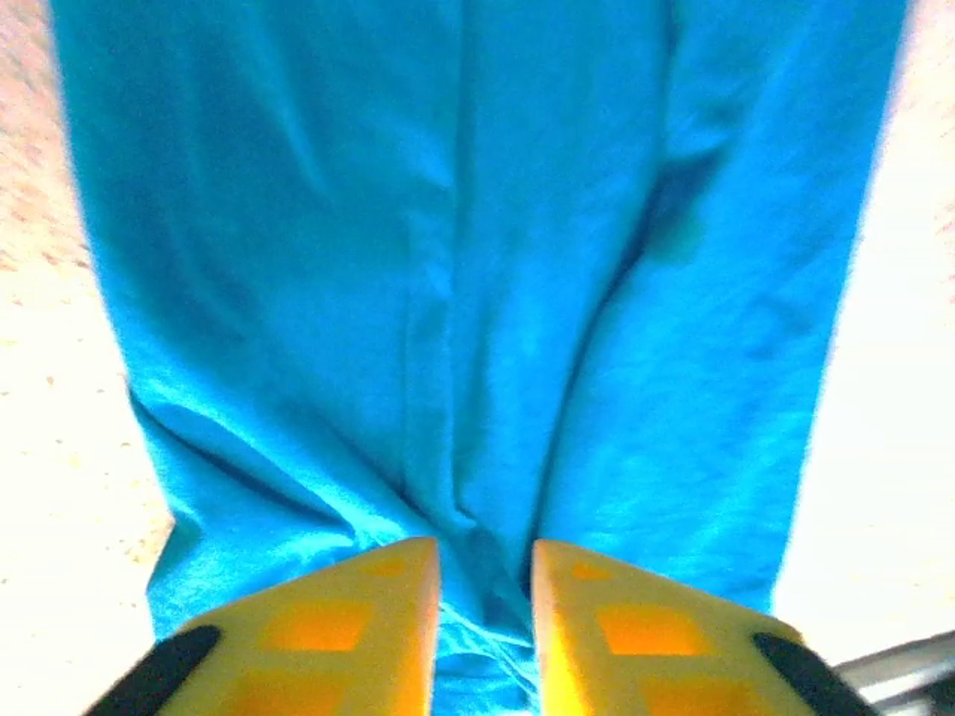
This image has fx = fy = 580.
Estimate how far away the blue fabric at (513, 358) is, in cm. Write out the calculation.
True span ≈ 22.5 cm
Endpoints: (126, 358), (822, 358)
Span in the image = 822 - 126 = 696 px
Depth = focal length × true span / span in the image = 580 × 22.5 / 696 = 18.8 cm
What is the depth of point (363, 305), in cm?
17.3
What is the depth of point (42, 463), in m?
0.169
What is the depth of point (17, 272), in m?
0.156
